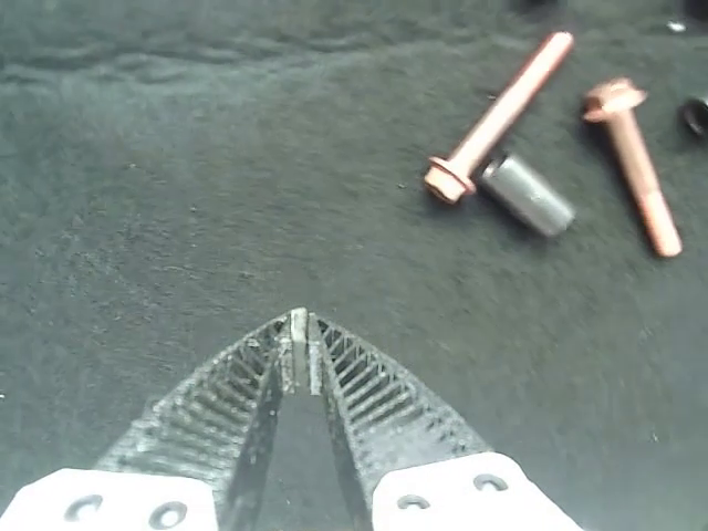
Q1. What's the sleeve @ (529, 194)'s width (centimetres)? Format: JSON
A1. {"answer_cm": 1.8}

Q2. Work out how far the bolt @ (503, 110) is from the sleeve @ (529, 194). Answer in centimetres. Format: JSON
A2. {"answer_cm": 3.2}

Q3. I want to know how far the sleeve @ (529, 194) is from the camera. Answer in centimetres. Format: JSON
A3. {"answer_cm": 18.9}

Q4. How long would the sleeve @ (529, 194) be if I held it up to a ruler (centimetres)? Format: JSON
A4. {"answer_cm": 3.9}

